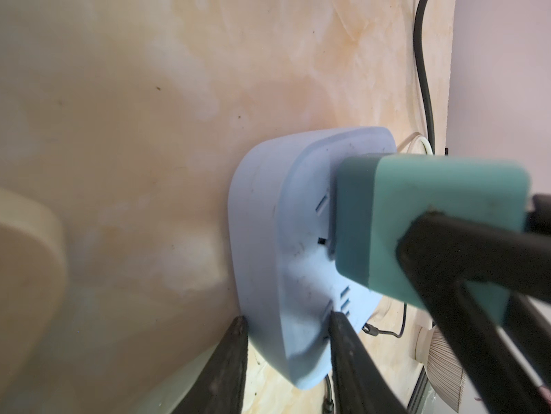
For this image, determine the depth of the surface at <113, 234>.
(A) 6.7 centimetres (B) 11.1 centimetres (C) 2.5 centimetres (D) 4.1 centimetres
(A) 6.7 centimetres
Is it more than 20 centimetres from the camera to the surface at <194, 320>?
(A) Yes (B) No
(B) No
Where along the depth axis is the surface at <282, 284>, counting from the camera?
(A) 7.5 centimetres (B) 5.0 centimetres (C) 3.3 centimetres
(A) 7.5 centimetres
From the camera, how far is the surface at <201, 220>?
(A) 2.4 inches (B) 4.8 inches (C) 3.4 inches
(C) 3.4 inches
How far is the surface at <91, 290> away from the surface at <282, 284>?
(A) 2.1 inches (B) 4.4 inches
(A) 2.1 inches
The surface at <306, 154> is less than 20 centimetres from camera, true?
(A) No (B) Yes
(B) Yes
